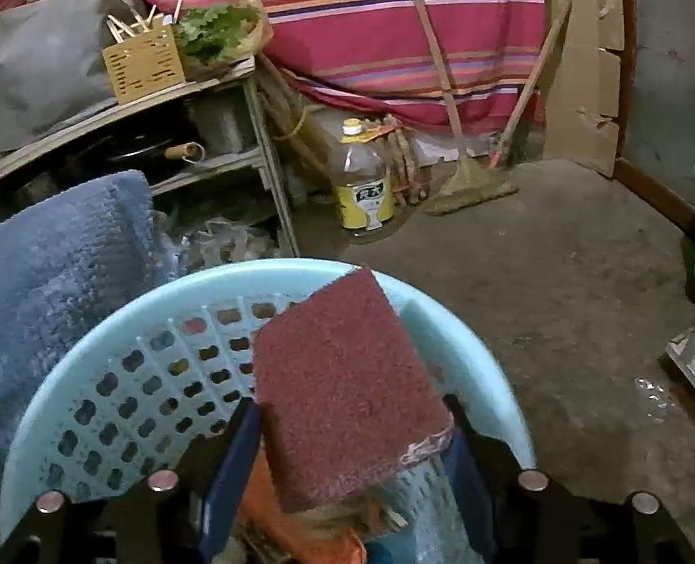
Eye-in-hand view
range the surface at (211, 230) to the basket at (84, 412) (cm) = 82.8
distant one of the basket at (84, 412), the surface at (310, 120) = surface at (310, 120)
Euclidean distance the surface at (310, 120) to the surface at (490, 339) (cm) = 73.4
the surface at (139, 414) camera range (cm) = 23.2
